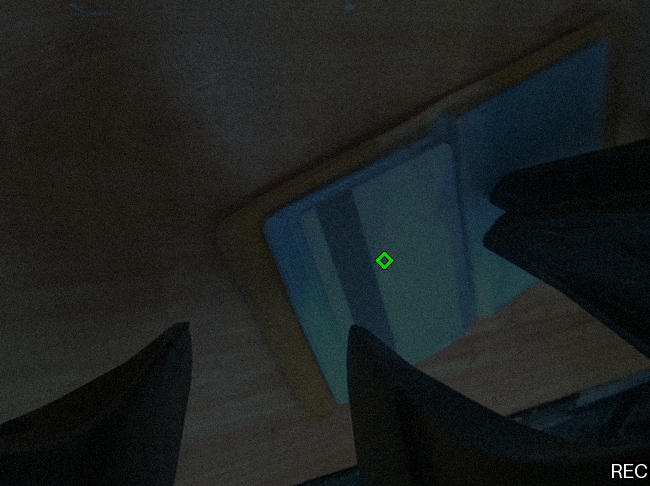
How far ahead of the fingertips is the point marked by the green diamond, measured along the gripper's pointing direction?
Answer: 0.032 m
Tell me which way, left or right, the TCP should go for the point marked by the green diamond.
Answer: right
